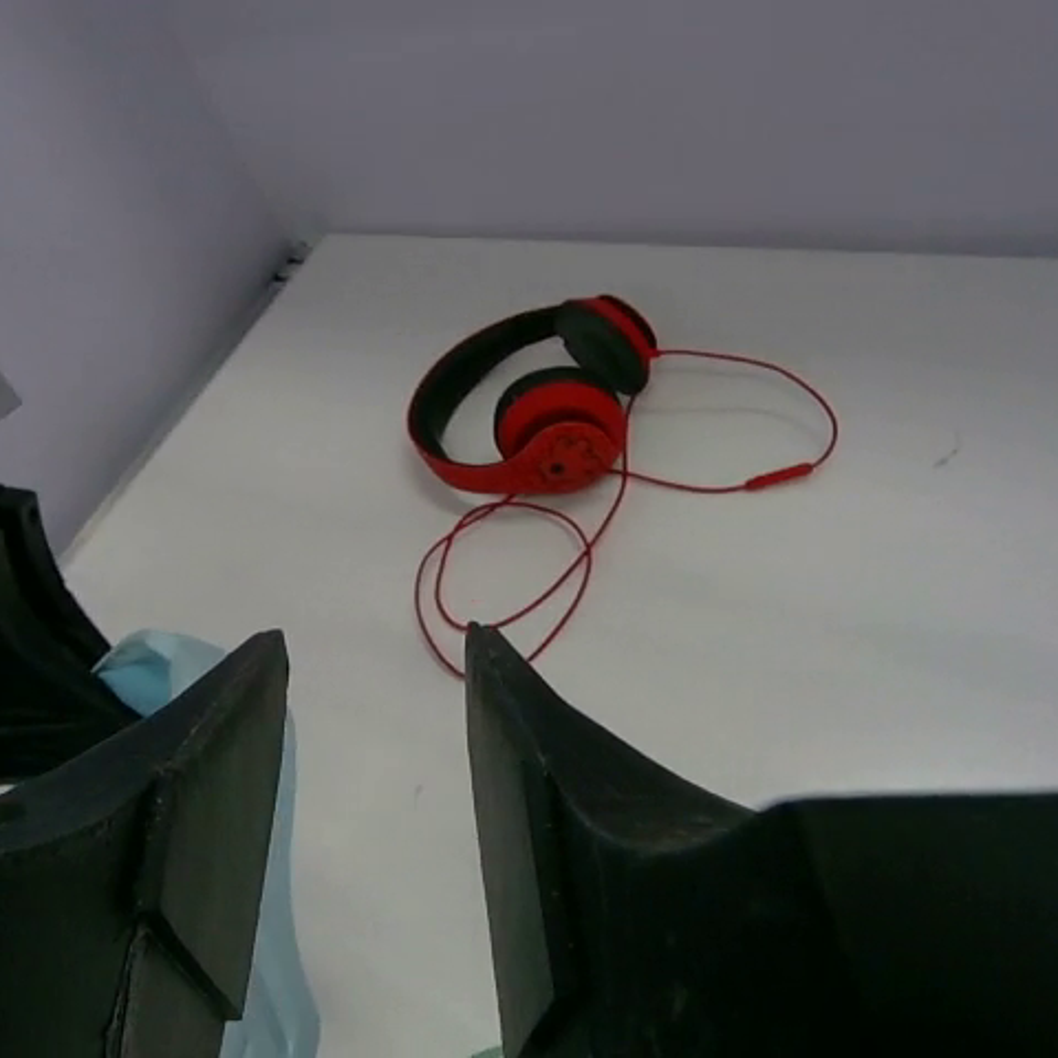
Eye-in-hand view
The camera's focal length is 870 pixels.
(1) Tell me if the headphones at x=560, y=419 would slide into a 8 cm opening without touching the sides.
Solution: no
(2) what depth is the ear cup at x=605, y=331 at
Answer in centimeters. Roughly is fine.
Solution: 61 cm.
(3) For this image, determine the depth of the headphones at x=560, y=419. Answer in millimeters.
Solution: Close to 571 mm.
